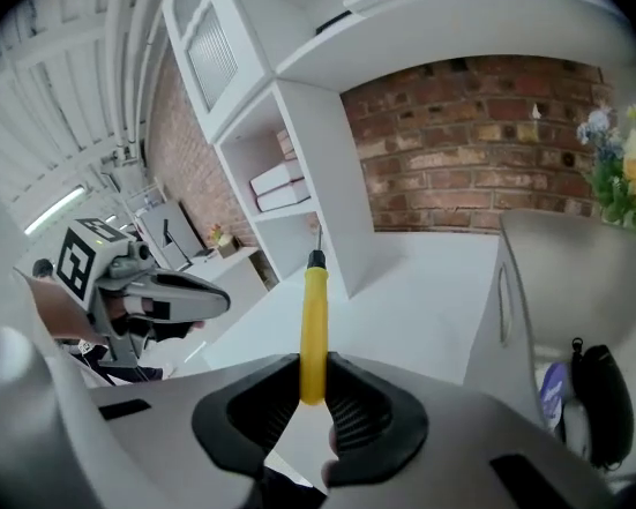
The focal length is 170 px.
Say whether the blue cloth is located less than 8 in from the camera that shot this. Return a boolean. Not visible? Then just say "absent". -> absent
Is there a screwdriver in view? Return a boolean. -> true
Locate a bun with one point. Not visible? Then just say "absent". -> absent
